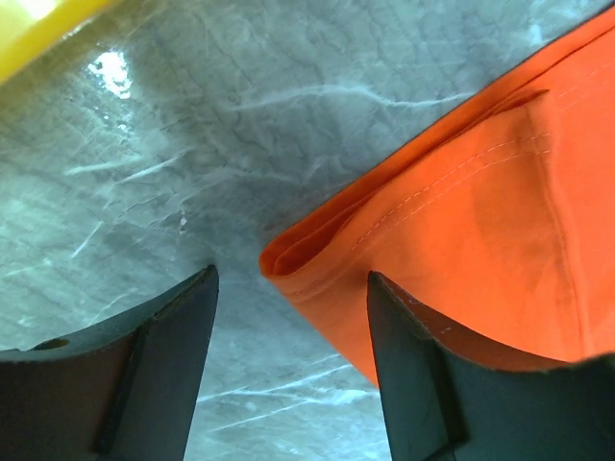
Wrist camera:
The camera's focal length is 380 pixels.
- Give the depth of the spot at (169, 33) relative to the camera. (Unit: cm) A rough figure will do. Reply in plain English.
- Measured from the camera, the spot at (169, 33) is 10 centimeters away.
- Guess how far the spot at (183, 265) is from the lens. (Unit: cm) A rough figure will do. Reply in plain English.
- The spot at (183, 265) sits 15 centimeters from the camera.
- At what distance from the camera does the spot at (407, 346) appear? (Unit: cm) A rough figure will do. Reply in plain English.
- The scene depth at the spot at (407, 346) is 9 centimeters.
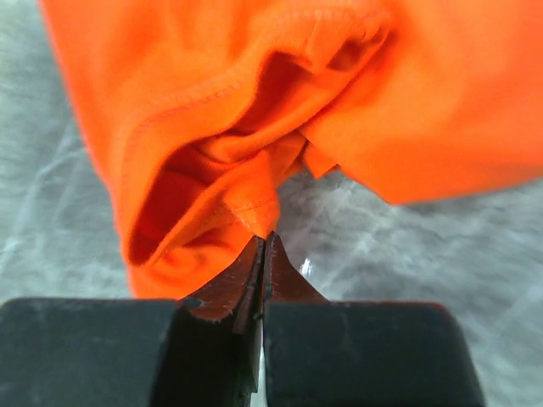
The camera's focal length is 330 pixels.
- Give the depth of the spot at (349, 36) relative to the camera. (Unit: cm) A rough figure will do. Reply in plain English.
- Measured from the camera, the spot at (349, 36) is 12 centimeters away.
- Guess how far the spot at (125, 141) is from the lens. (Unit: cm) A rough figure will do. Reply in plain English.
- The spot at (125, 141) sits 13 centimeters from the camera.
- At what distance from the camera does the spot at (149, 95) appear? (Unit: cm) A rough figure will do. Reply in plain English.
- The scene depth at the spot at (149, 95) is 14 centimeters.
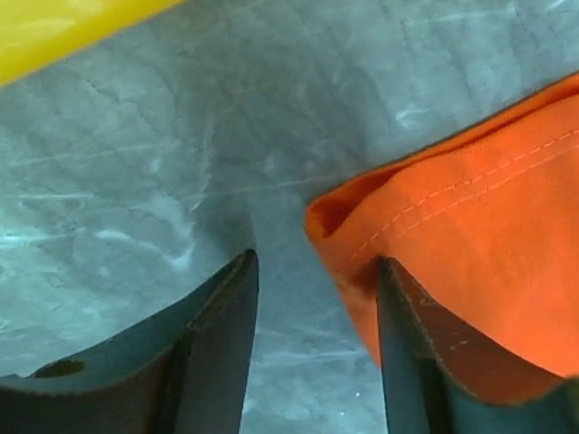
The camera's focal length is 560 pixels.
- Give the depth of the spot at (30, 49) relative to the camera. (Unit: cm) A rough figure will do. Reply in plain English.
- Measured from the camera, the spot at (30, 49) is 10 centimeters away.
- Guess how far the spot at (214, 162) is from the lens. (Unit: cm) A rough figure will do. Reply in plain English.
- The spot at (214, 162) sits 13 centimeters from the camera.
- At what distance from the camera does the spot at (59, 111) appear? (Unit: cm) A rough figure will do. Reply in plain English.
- The scene depth at the spot at (59, 111) is 12 centimeters.
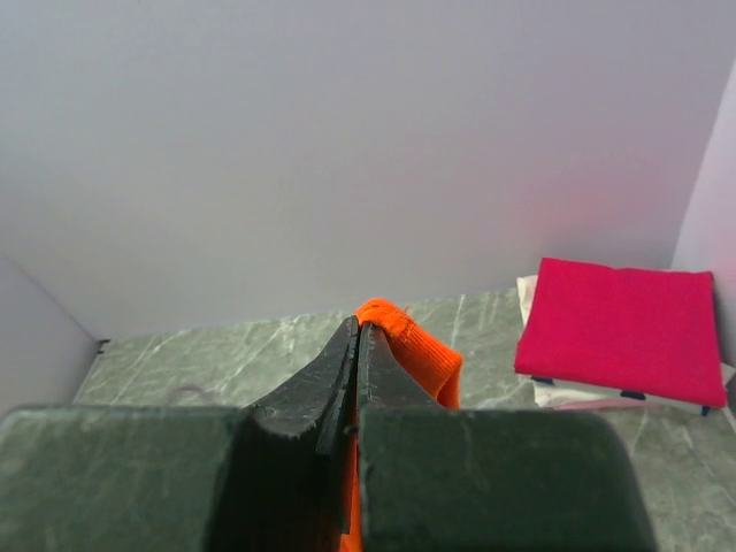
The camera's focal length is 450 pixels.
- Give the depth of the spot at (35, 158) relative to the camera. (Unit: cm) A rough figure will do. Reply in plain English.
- Measured from the camera, the spot at (35, 158) is 69 centimeters away.
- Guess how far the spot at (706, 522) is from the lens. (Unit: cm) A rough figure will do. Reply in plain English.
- The spot at (706, 522) sits 53 centimeters from the camera.
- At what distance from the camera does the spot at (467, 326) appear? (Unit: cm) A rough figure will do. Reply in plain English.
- The scene depth at the spot at (467, 326) is 80 centimeters.
